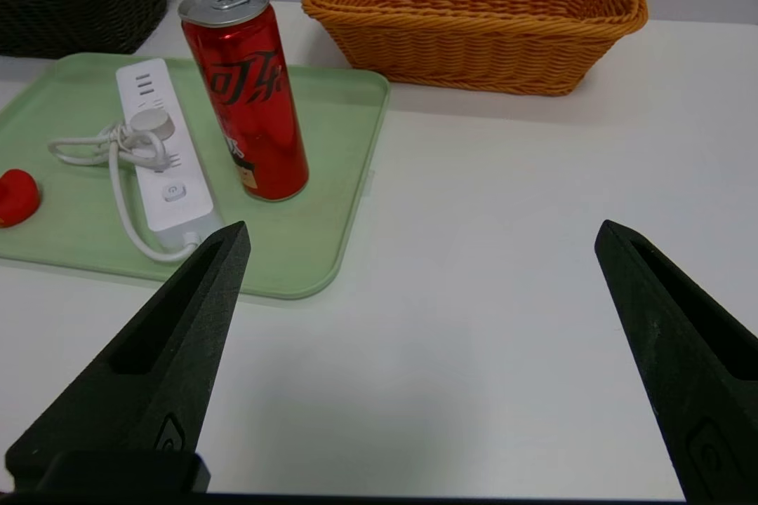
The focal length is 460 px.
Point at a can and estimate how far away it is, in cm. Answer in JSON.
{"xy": [229, 27], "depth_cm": 25.5}
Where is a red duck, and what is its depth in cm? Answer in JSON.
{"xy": [2, 198], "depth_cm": 35.9}
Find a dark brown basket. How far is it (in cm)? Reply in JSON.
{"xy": [43, 29], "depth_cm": 48.4}
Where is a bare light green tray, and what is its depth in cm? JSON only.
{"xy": [71, 236], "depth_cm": 36.3}
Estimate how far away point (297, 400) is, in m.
0.28
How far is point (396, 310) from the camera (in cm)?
31.2
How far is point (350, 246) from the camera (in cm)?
34.6
